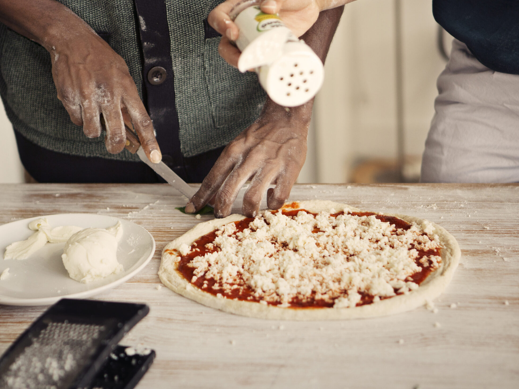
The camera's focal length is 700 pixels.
2 in of clearance, enough for the ball of mozzarella at (92, 254)? Answer: no
What does the perforated shaker lid at (293, 75) measure across? Tell me briefly. Answer: The perforated shaker lid at (293, 75) measures 2.4 in across.
Camera distance of the raw pizza dough at (315, 312)? Answer in a sentence. Answer: The distance from the camera to the raw pizza dough at (315, 312) comes out to 29.2 in.
Please determine how far apart the ball of mozzarella at (92, 254) and the white ceramic plate at (41, 264) are. Answer in a sentence. Answer: Taking depth into account, the ball of mozzarella at (92, 254) and the white ceramic plate at (41, 264) are 3.8 in apart.
Quick question, how long is the raw pizza dough at (315, 312)? Answer in a sentence. Answer: Tip to tip, the raw pizza dough at (315, 312) measures about 12.9 in.
Okay, the perforated shaker lid at (293, 75) versus the ball of mozzarella at (92, 254): which one's closer to the camera? Answer in a sentence. Answer: For the perforated shaker lid at (293, 75) versus the ball of mozzarella at (92, 254), closer to the camera is the perforated shaker lid.
